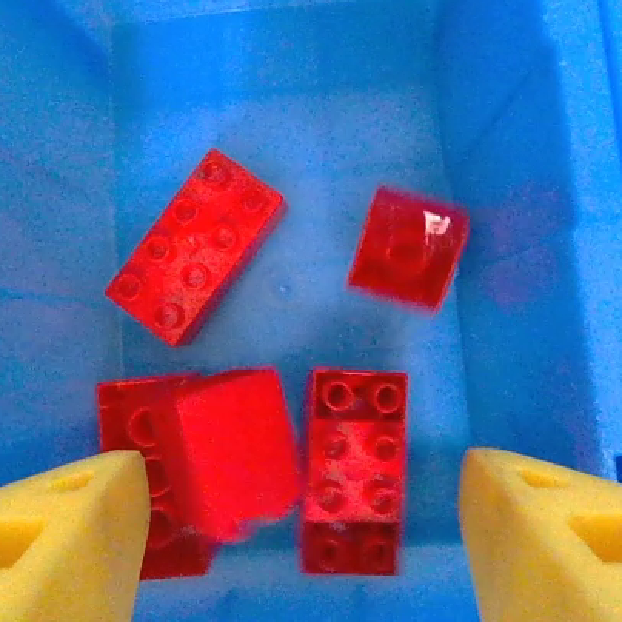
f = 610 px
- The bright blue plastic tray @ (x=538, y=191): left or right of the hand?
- Right
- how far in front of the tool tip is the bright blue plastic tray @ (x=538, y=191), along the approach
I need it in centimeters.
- About 5.4 cm
